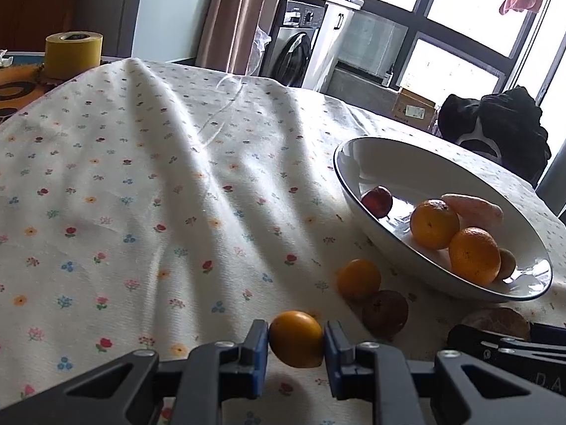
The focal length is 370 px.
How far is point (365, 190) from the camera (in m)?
0.304
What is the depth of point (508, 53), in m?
2.145
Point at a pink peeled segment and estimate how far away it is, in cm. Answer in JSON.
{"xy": [479, 213], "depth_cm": 25.9}
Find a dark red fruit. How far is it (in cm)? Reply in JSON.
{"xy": [386, 312], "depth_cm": 18.8}
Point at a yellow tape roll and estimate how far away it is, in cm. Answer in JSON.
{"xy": [74, 51], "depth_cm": 34.4}
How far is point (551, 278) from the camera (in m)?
0.235
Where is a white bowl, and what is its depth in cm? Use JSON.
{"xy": [416, 175], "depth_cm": 34.2}
